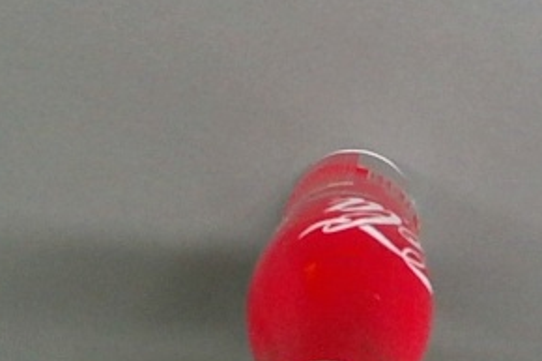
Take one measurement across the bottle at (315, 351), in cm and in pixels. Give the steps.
Physical span ≈ 3.8 cm
Edge pixels: (253, 349), (421, 355)
Apparent span = √((421 - 253)² + (355 - 349)²) = 168 px
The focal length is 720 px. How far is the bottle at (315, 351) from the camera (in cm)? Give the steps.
Distance = focal length · physical span / apparent span = 720 · 3.8 / 168 = 16.3 cm
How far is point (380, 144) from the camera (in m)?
0.298
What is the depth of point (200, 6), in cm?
28.7
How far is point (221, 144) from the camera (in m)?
0.299
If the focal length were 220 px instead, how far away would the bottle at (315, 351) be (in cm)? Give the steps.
Distance = focal length · physical span / apparent span = 220 · 3.8 / 168 = 5.0 cm
